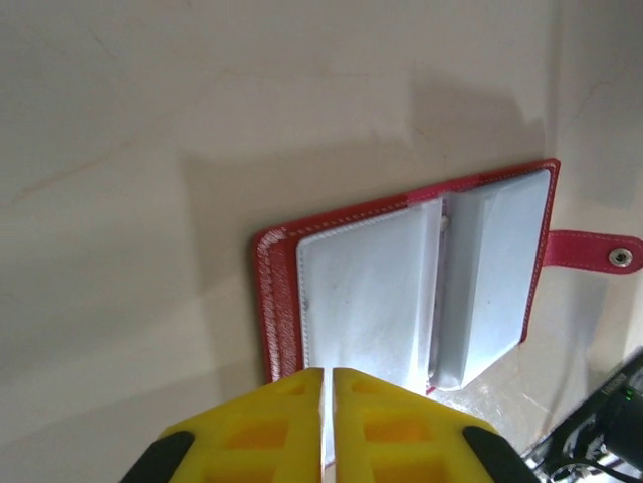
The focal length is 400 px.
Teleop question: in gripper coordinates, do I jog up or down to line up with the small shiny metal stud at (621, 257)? Shift down.
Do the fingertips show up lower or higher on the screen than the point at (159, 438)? The fingertips are higher in the picture.
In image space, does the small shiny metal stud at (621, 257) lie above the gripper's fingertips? Yes.
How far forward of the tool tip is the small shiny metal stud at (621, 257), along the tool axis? That'd be 108 mm.
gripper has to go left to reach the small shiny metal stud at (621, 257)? no
